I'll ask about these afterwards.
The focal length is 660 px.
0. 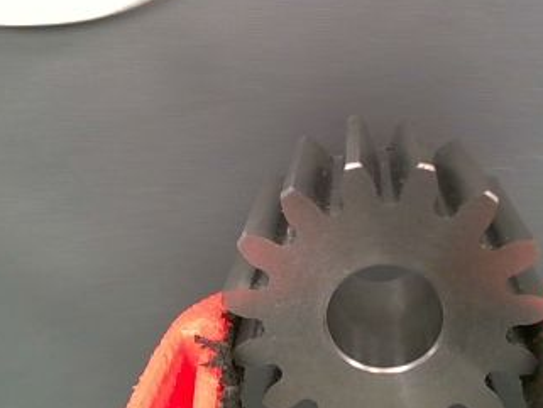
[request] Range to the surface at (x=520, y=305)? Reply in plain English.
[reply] In camera coordinates, the surface at (x=520, y=305) has a depth of 8.0 cm.
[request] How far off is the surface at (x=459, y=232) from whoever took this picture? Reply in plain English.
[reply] The distance from the camera to the surface at (x=459, y=232) is 7.7 cm.
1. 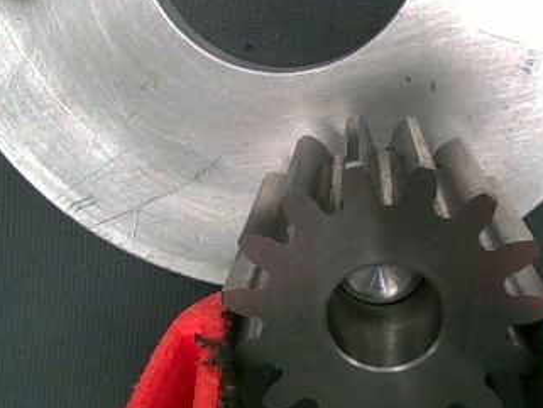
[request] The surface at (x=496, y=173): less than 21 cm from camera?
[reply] Yes.
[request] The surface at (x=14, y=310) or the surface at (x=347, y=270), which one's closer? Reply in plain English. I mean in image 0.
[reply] Between the surface at (x=347, y=270) and the surface at (x=14, y=310), the one more in the foreground is the surface at (x=347, y=270).
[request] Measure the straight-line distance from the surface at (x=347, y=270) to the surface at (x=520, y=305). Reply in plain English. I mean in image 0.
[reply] Straight-line distance, the surface at (x=347, y=270) to the surface at (x=520, y=305): 2.2 cm.
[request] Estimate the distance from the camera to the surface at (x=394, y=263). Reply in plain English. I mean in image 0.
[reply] The depth of the surface at (x=394, y=263) is 8.0 cm.
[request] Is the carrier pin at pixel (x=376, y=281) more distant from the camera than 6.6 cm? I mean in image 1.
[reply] Yes.
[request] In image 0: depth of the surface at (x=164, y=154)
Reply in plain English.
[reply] From the look of it, the surface at (x=164, y=154) is 15.9 cm from the camera.
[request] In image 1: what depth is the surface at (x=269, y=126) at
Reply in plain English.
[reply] The z-distance from the camera to the surface at (x=269, y=126) is 12.5 cm.
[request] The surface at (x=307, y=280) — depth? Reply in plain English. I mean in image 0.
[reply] The scene depth at the surface at (x=307, y=280) is 8.2 cm.
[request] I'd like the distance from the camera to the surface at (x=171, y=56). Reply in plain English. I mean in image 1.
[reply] In camera coordinates, the surface at (x=171, y=56) has a depth of 12.4 cm.
